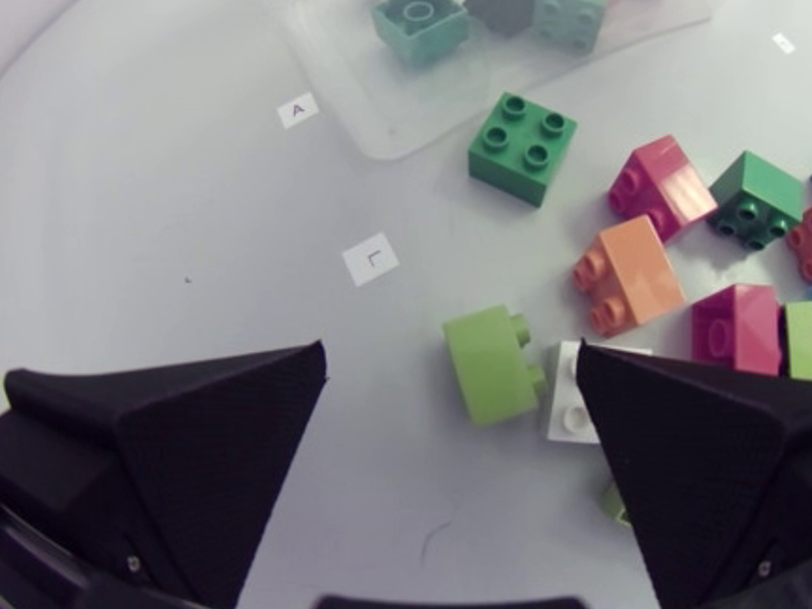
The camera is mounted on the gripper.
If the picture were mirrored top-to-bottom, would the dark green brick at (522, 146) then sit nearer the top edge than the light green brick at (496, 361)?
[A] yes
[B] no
B
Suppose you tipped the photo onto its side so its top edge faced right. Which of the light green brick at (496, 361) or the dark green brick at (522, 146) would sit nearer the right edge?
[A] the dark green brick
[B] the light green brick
A
